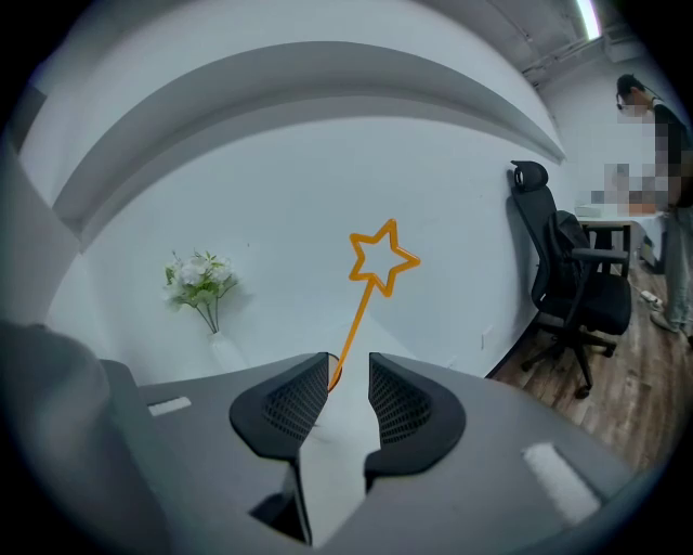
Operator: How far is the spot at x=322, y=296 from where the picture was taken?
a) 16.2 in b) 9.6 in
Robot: a
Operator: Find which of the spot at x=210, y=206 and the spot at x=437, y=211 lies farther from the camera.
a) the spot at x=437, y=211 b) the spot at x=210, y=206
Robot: a
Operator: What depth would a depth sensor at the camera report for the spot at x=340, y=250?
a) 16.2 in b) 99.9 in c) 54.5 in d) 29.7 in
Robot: a
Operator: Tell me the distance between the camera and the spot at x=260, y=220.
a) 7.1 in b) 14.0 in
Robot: b
